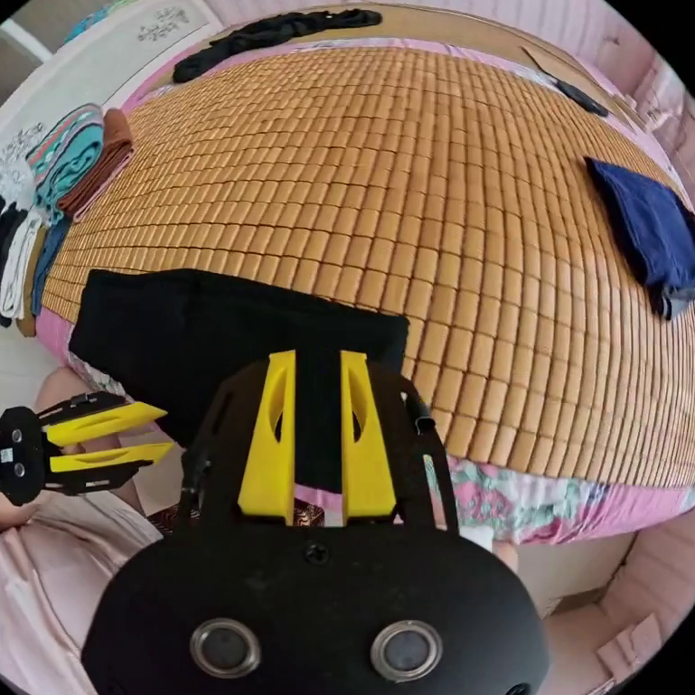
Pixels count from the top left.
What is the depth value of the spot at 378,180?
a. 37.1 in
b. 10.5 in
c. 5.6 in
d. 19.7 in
b.

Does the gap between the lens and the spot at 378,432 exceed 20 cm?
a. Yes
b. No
b.

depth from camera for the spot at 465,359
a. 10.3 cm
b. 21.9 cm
b.

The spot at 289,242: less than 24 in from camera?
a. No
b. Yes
b.

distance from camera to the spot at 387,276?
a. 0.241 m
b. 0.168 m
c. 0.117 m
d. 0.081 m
a.

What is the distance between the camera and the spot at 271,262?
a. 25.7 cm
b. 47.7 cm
a.

